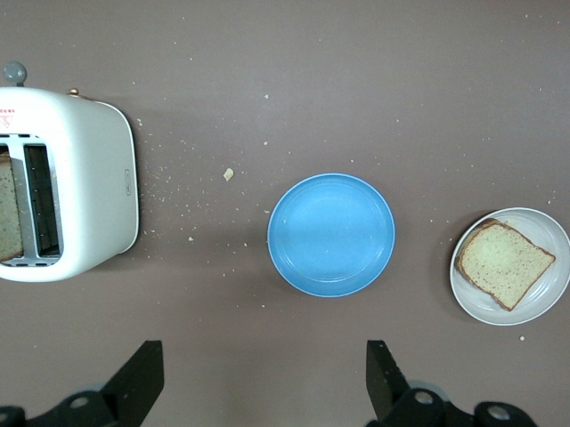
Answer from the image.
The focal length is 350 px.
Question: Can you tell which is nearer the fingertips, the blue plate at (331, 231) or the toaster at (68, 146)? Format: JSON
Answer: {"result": "toaster"}

